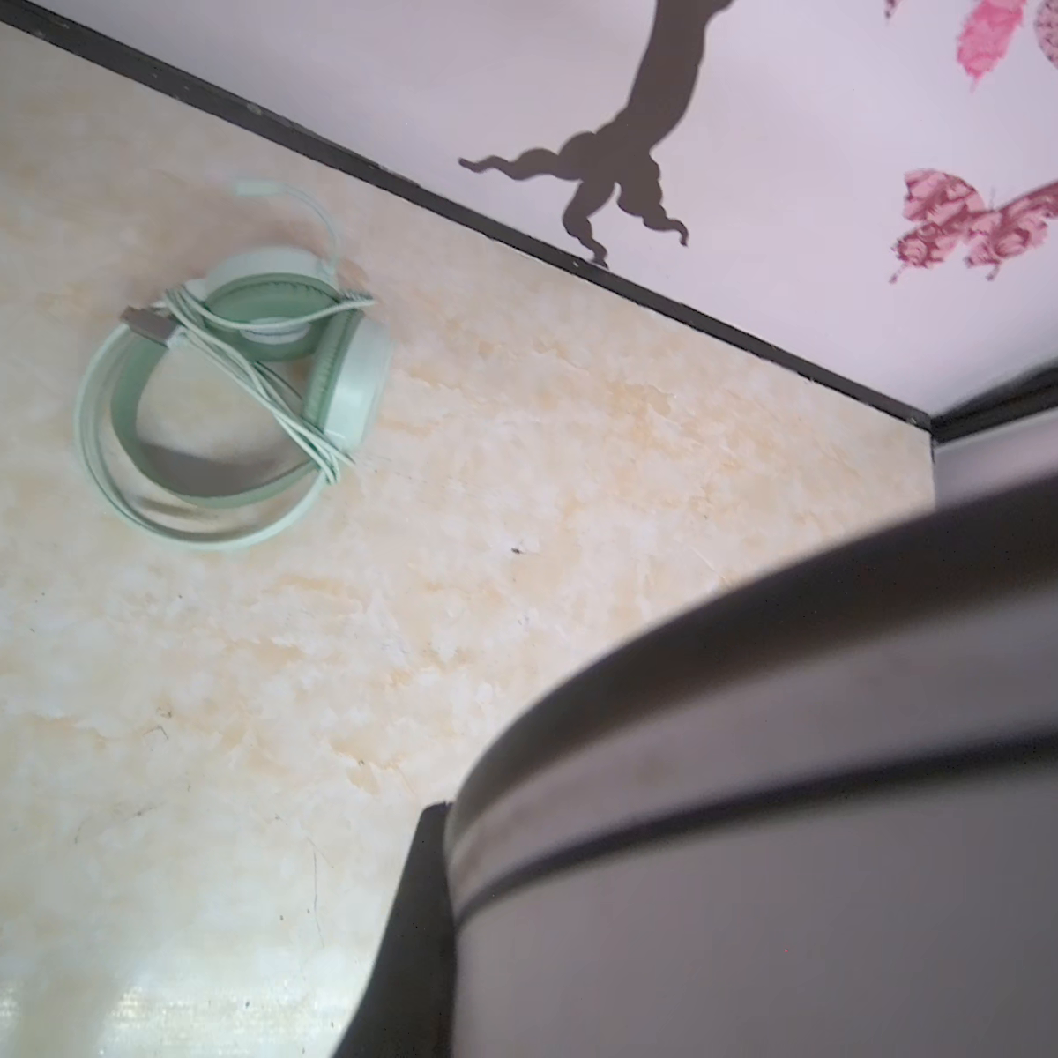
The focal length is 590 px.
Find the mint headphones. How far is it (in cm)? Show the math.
Pixel: (267, 314)
Opposite edges: (124, 516), (335, 277)
Size in pixels = sqrt((335 - 124)**2 + (516 - 277)**2) = 319 px
Actual size ~ 22.2 cm
Distance from the camera = focal length * actual size / size in pixels = 590 * 22.2 / 319 = 41.1 cm
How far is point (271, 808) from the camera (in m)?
0.418
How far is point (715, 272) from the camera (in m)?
0.664
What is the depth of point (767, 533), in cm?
64.2
